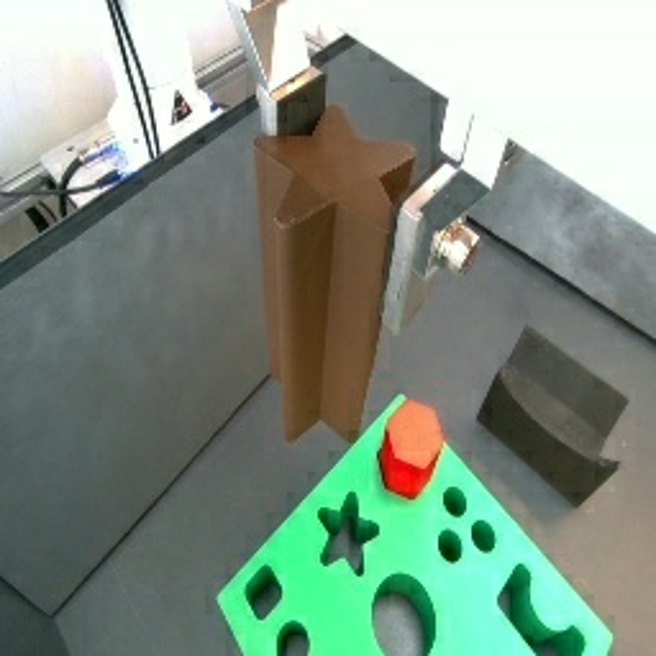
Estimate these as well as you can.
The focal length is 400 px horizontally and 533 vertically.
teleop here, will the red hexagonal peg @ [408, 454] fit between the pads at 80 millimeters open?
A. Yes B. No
A
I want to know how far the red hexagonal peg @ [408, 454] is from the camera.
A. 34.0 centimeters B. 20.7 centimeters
A
